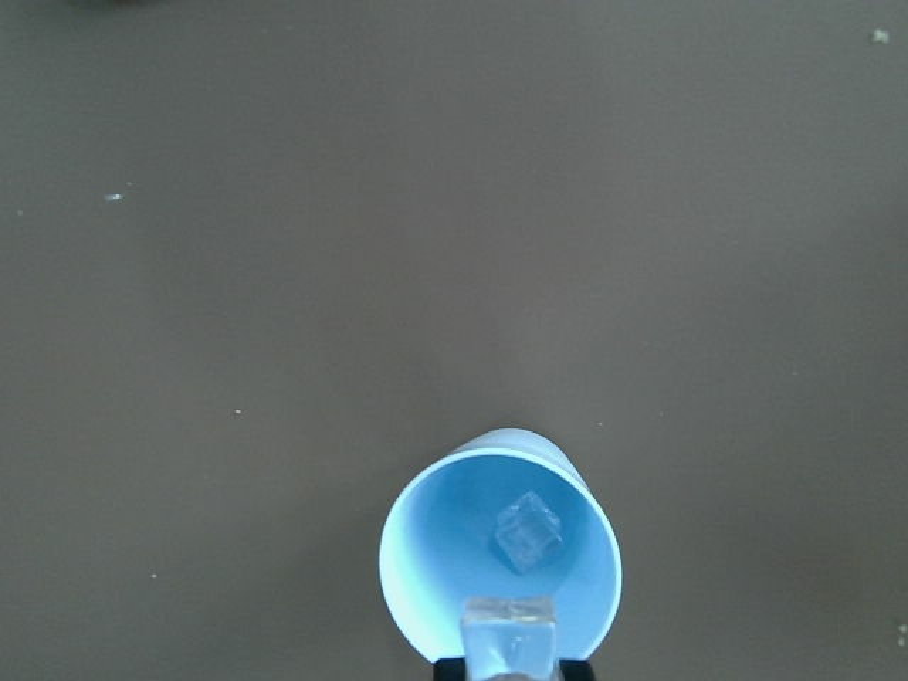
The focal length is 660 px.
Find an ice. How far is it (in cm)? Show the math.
Position in the image: (528, 531)
Opposite edges: (510, 505), (546, 558)
Size in pixels = √((546 - 510)² + (558 - 505)²) = 64 px
Physical size ≈ 2.6 cm
Depth = focal length × physical size / size in pixels = 660 × 2.6 / 64 = 26.8 cm
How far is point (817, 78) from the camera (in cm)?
25.8
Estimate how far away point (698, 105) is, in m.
0.27
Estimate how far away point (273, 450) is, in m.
0.30
